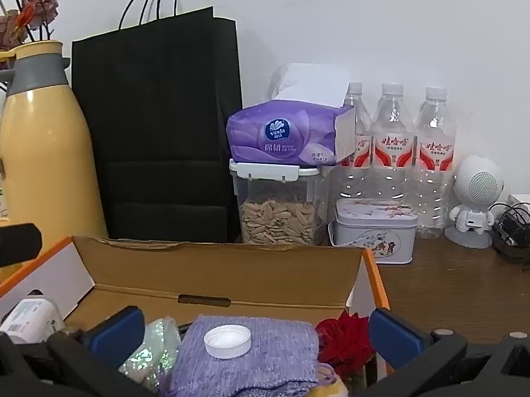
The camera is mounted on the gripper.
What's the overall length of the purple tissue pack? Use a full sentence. In real life, the purple tissue pack is about 16.0 centimeters long.
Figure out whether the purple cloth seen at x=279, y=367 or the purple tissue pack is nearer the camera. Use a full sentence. Between the purple tissue pack and the purple cloth seen at x=279, y=367, the lens is nearest to the purple cloth.
